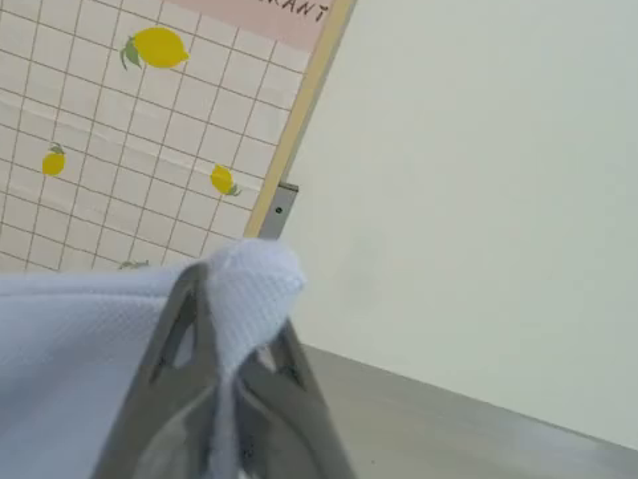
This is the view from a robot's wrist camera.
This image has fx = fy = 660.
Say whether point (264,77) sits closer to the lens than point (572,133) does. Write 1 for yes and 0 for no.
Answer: 1
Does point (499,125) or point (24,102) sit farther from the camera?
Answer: Point (499,125).
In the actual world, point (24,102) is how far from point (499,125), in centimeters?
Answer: 72.5cm.
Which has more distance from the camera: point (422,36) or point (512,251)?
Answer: Point (512,251).
